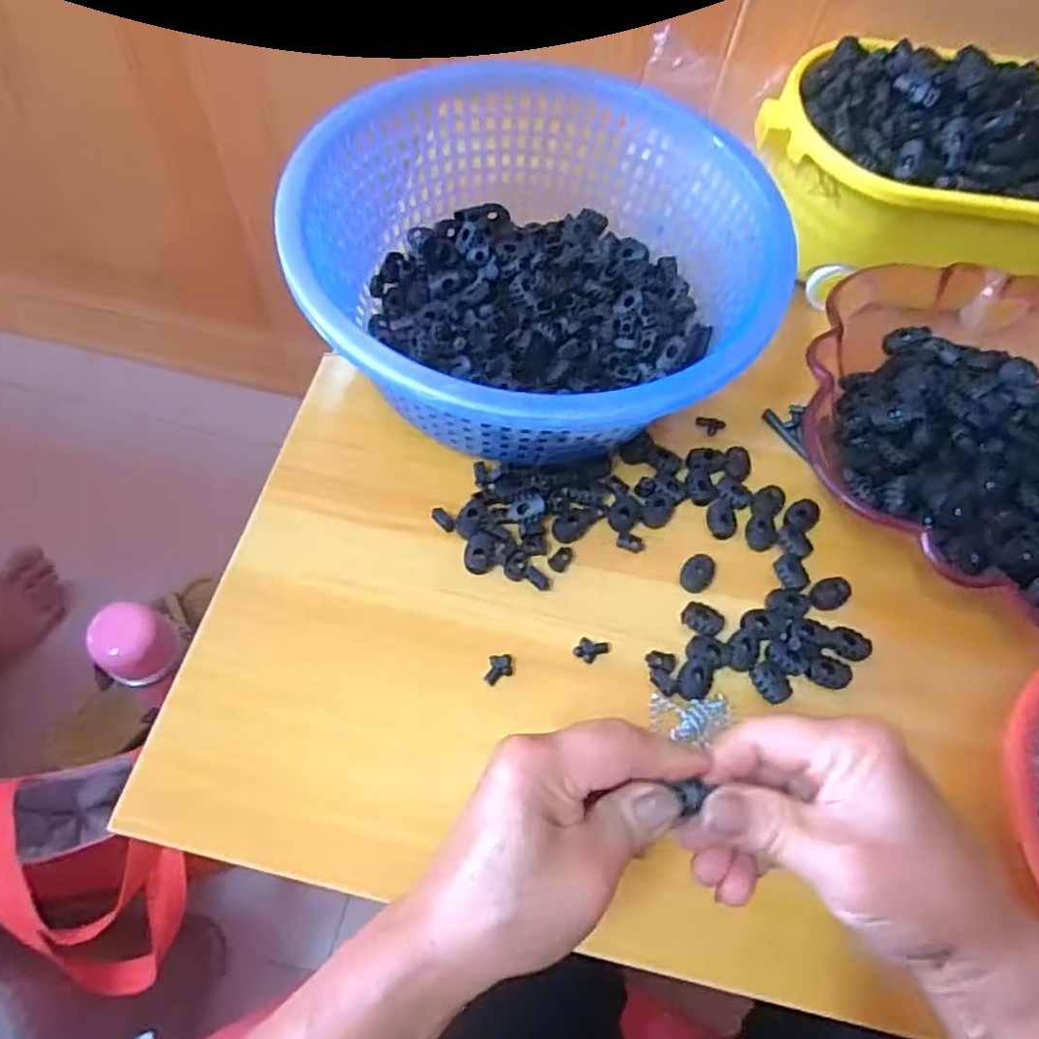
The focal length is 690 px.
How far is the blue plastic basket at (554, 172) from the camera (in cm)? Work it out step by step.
Edge pixels: (277, 255), (796, 255)
True size ≈ 31.7 cm
Apparent size = 796 - 277 = 519 px
Distance = focal length × true size / apparent size = 690 × 31.7 / 519 = 42.1 cm
